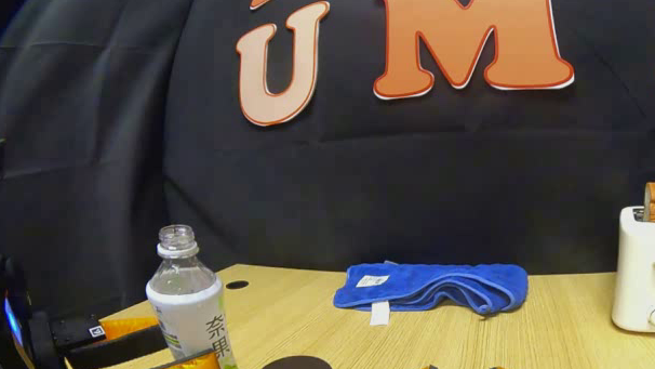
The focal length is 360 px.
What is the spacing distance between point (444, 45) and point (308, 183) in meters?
0.431

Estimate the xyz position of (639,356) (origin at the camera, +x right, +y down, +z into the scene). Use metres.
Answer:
(0.351, 0.223, 0.245)

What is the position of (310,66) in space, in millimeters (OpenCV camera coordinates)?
(-53, -291, 747)

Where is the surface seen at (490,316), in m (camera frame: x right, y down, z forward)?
(0.244, 0.230, 0.468)

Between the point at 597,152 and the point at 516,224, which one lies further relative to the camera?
the point at 516,224

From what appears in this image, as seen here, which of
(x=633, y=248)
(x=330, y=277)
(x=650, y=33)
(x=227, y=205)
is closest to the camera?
(x=633, y=248)

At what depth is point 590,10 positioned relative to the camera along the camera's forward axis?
1.407 feet

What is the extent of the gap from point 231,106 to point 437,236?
623 mm

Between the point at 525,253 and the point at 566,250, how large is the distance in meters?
0.082

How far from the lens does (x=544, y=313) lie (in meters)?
0.436

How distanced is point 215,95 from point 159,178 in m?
0.302

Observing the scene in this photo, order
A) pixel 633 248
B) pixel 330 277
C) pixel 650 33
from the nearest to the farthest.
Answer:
pixel 633 248 → pixel 650 33 → pixel 330 277

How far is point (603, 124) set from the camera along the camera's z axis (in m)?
0.464

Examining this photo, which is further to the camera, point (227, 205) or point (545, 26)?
point (227, 205)

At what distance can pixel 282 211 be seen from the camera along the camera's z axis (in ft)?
2.825

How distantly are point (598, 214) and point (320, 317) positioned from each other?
544mm

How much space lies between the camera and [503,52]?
530 mm

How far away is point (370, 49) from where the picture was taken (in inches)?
26.28

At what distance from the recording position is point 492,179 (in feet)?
1.941

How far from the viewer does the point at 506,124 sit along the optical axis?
1.833ft

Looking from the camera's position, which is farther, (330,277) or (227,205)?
(227,205)

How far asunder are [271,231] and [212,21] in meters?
0.723

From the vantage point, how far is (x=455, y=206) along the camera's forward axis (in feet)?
2.098
